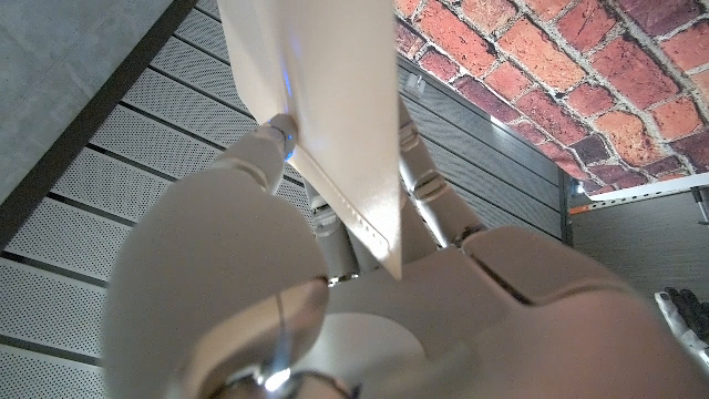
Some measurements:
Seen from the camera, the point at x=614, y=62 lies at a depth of 18.1 in.
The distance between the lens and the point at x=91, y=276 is 32.8 in.
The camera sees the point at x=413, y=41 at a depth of 21.8 in.
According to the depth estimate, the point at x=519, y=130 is 25.6 in from the camera.
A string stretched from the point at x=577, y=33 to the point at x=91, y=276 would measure 56.3 in.
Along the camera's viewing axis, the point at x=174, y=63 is 44.1 in out.
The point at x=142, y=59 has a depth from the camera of 42.3 in.
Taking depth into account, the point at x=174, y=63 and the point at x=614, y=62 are 58.6 in apart.
